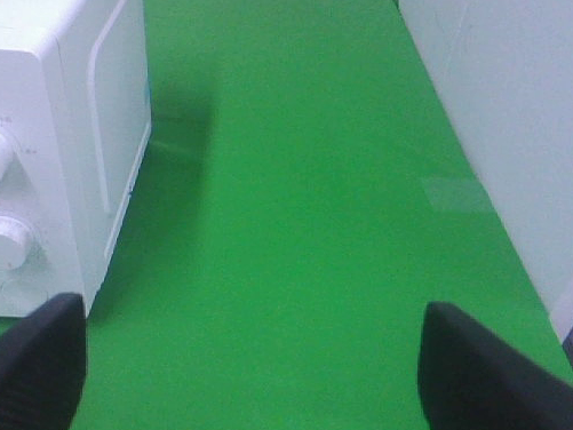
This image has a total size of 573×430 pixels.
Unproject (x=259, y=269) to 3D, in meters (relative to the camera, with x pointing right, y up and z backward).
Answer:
(-0.025, -0.050, -0.528)

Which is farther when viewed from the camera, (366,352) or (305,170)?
(305,170)

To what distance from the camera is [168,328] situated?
0.473 meters

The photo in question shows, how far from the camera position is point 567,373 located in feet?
1.569

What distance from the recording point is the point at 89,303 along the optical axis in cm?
44.7

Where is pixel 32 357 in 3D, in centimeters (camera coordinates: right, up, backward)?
(-4.0, -2.2, -9.0)

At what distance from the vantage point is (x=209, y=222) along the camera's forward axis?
56.9 centimetres

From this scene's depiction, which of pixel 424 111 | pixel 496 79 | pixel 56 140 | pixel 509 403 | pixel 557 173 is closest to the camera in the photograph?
pixel 509 403

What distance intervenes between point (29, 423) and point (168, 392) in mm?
359

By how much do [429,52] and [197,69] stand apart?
0.336m

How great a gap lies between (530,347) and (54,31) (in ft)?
1.424

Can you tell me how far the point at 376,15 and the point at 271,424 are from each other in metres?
0.759

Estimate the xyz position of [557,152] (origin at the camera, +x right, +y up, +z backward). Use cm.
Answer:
(23.9, 5.6, -52.0)

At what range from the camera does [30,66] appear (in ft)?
1.029

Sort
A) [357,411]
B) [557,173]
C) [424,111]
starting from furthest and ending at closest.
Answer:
[424,111] → [557,173] → [357,411]

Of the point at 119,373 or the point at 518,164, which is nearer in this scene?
the point at 119,373

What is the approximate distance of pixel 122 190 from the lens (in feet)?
1.719

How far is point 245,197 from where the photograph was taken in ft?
1.973

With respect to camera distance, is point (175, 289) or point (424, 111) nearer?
point (175, 289)

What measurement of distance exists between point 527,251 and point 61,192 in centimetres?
42.7

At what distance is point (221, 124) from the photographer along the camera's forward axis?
2.295ft

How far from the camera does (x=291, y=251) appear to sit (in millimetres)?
550

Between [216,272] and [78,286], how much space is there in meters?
0.132
